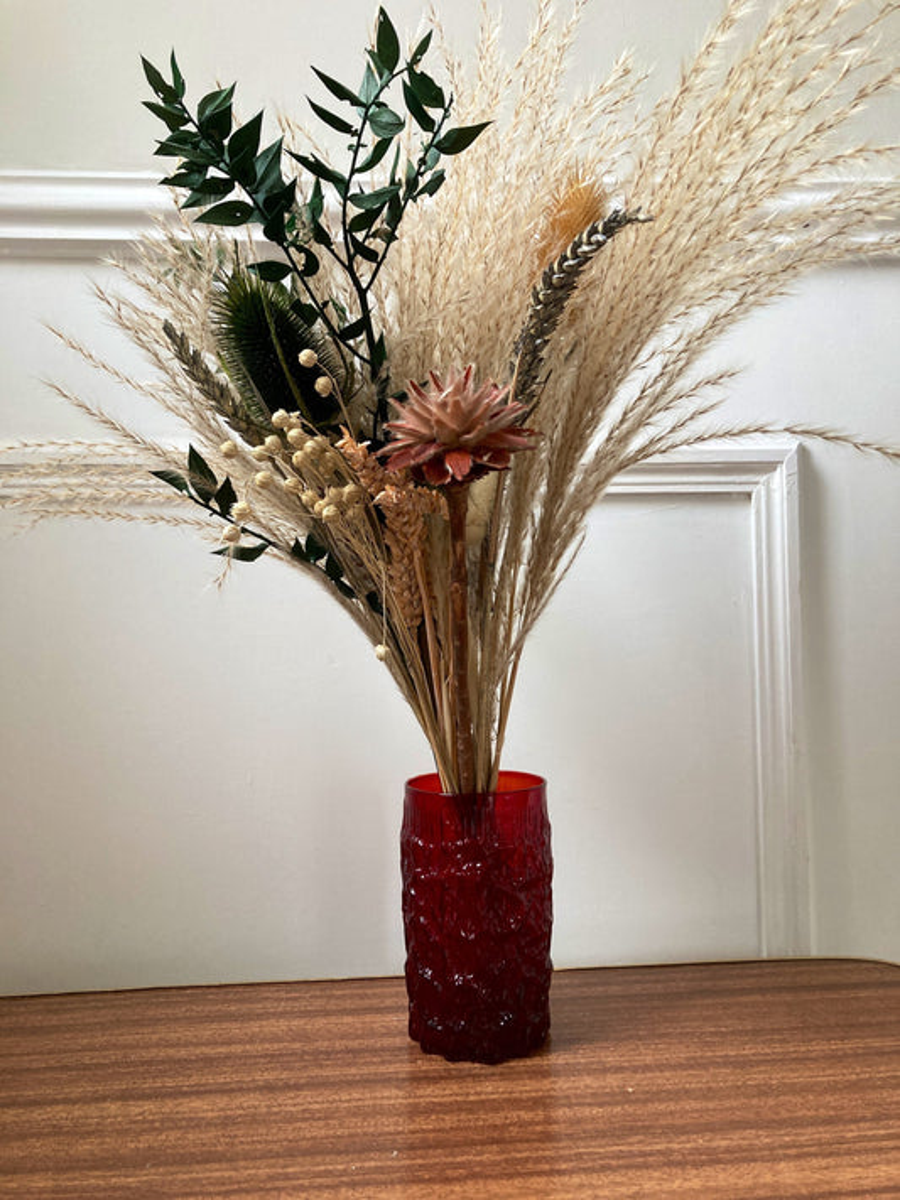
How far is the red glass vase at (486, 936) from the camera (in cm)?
78.6
